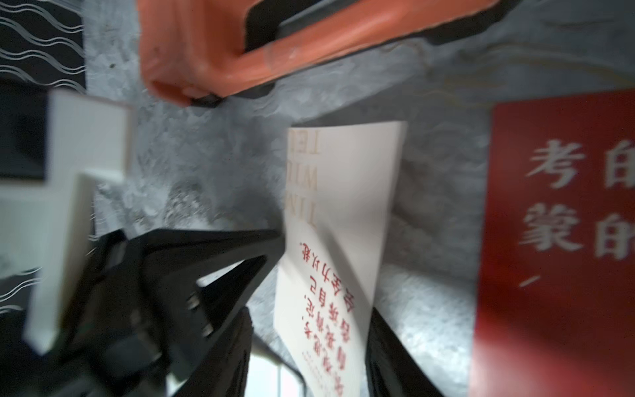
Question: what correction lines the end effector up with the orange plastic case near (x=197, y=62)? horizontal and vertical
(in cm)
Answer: Left 5.8 centimetres, up 9.3 centimetres.

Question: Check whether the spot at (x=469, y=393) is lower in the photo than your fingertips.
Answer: Yes.

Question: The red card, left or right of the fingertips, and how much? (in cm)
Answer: Right 9.3 centimetres.

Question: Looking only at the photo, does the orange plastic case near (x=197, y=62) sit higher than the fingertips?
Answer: Yes.

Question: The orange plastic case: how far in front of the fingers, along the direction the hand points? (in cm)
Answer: 6.7 centimetres.

